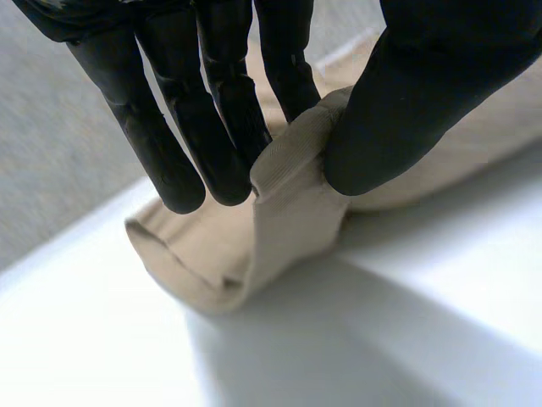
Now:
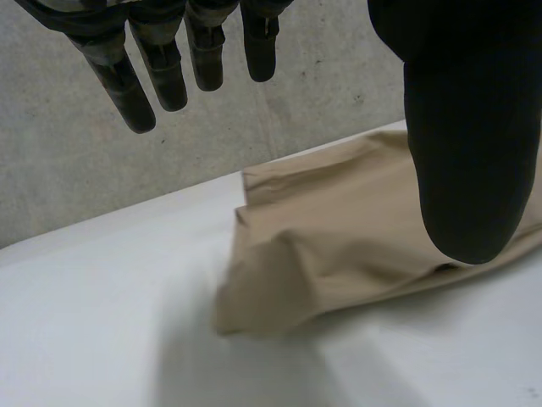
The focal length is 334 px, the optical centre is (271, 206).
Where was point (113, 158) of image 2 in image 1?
[25, 190]
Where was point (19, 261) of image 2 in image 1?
out of view
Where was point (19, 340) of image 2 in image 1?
out of view
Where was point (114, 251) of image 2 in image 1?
[58, 278]
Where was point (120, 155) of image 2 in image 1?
[31, 184]
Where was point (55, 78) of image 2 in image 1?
out of view
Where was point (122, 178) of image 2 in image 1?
[42, 207]
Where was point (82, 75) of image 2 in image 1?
out of view
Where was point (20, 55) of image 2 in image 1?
out of view
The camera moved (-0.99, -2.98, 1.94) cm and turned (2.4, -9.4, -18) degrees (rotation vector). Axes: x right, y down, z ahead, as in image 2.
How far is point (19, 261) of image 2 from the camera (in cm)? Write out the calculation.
Same point in image 1: out of view, so can't triangulate
Estimated depth ≈ 52.6 cm
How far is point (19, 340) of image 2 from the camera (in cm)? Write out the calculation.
Same point in image 1: out of view, so can't triangulate
Estimated depth ≈ 34.5 cm
